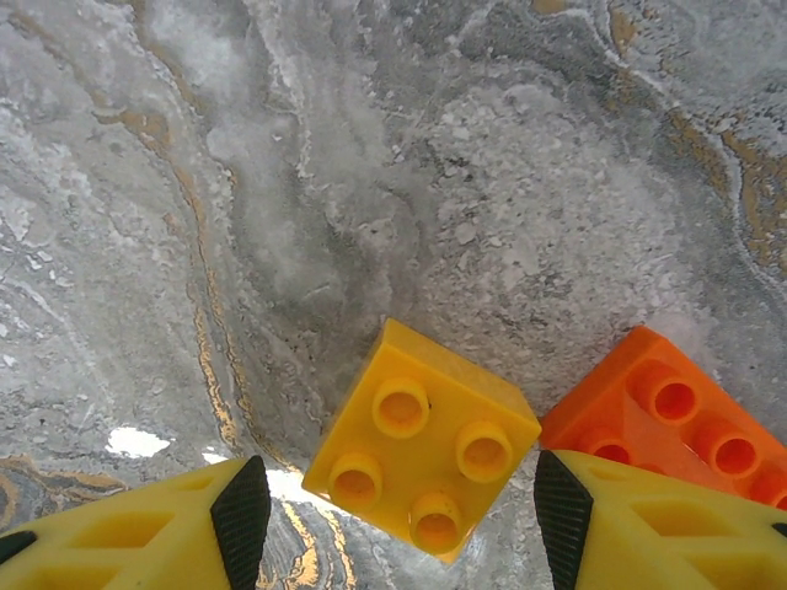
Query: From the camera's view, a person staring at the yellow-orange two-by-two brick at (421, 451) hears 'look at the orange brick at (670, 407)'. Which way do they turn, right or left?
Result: Right.
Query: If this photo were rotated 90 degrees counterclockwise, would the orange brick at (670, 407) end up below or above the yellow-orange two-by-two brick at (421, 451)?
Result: Above.
